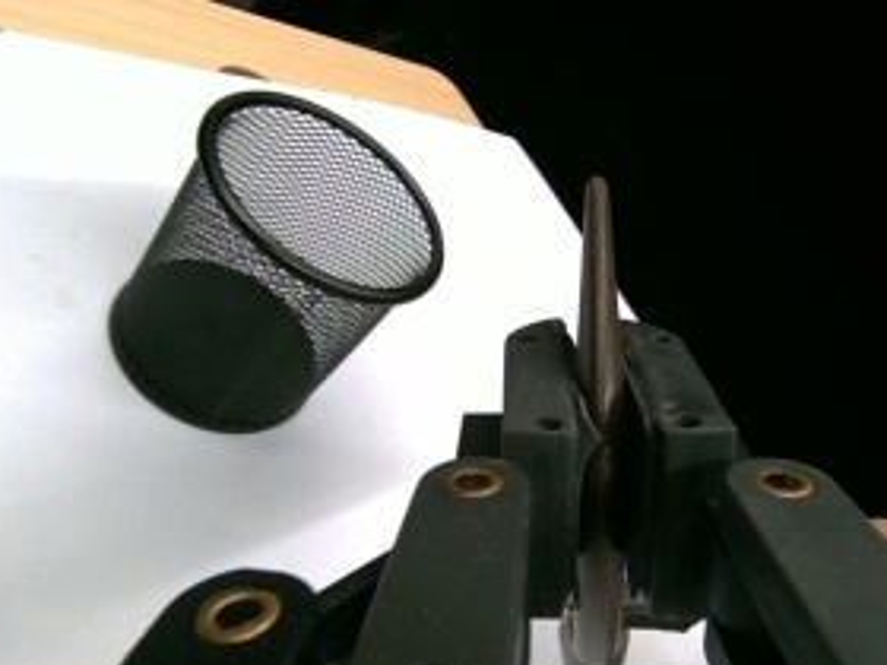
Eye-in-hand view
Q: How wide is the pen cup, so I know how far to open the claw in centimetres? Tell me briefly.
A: 7.8 centimeters, roughly.
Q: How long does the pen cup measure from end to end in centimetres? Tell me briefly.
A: 12.9 centimeters end to end.
